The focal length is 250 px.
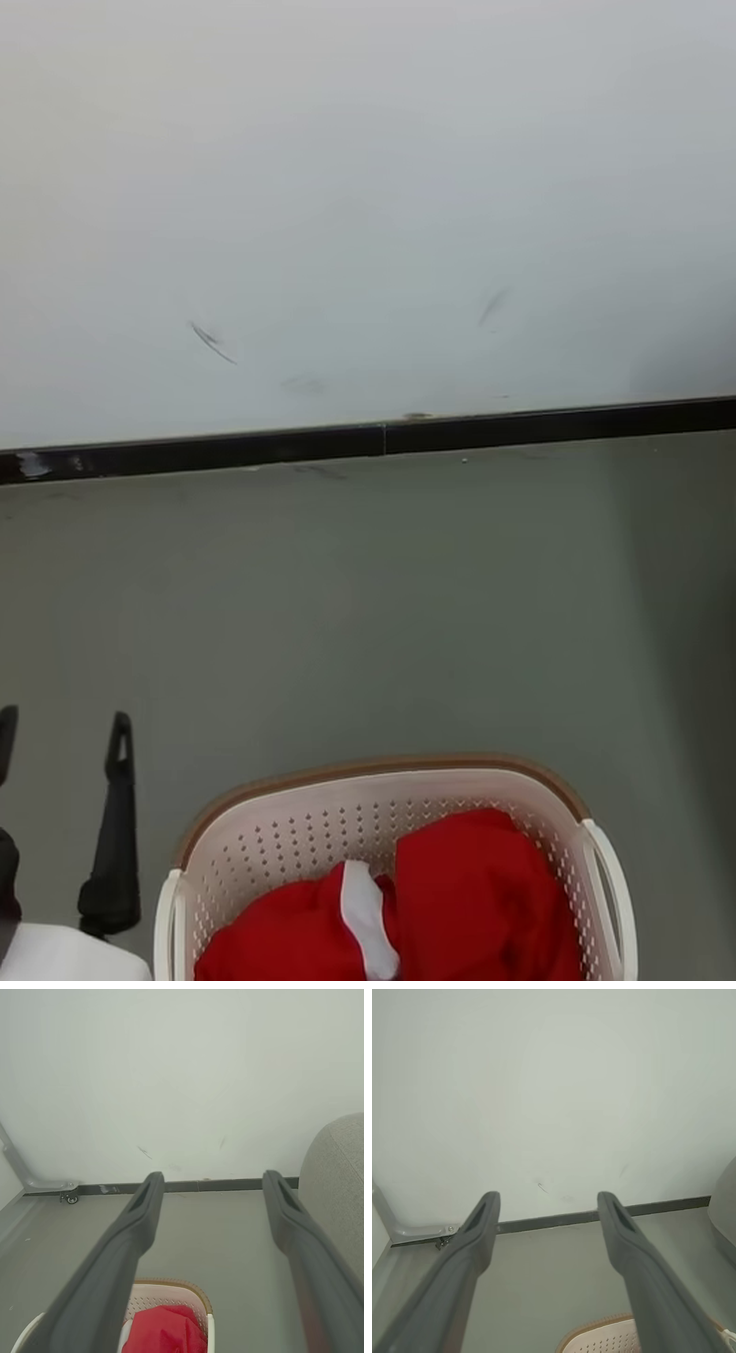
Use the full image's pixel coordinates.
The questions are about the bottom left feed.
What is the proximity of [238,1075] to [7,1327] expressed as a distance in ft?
2.891

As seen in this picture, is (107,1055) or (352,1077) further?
(107,1055)

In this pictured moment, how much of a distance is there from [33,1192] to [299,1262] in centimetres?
110.7

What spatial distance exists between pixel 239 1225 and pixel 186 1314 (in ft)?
1.224

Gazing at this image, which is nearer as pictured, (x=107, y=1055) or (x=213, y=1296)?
(x=213, y=1296)

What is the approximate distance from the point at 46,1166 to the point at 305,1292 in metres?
1.099

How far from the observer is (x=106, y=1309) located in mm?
63

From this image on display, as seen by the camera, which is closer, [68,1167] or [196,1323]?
[196,1323]

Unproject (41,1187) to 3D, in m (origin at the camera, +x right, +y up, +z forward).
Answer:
(-0.537, -0.062, 0.992)

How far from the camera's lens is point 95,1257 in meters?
0.073

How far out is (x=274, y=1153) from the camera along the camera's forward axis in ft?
2.575

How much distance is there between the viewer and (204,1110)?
0.755 m

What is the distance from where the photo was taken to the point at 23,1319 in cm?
62.8

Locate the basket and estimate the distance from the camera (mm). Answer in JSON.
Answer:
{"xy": [174, 1293], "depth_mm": 482}

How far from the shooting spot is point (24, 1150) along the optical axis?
0.990 metres

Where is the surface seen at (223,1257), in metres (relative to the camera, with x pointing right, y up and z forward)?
(0.115, -0.242, 0.679)

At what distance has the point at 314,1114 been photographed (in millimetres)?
691

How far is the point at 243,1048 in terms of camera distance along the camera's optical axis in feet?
2.104

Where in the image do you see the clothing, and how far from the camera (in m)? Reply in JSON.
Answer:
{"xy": [169, 1332], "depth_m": 0.404}
